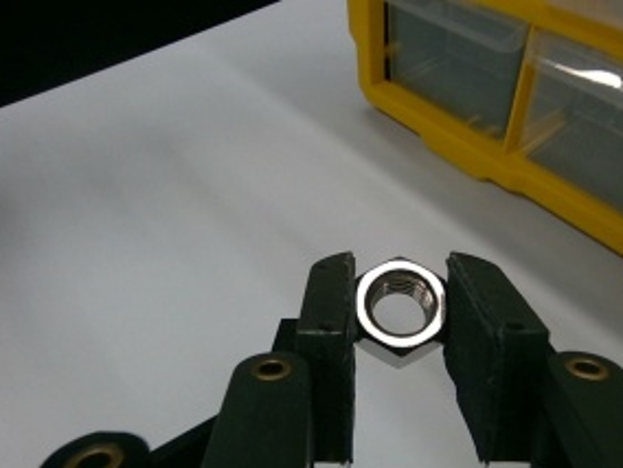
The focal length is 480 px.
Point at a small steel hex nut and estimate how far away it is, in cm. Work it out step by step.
Position in the image: (398, 277)
Edge pixels: (400, 260), (400, 354)
Size in the image = 354 - 260 = 94 px
Physical size ~ 1.8 cm
Depth = focal length * physical size / size in the image = 480 * 1.8 / 94 = 9.2 cm
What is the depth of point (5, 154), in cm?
37.0
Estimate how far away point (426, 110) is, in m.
0.34
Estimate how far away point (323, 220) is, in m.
0.31
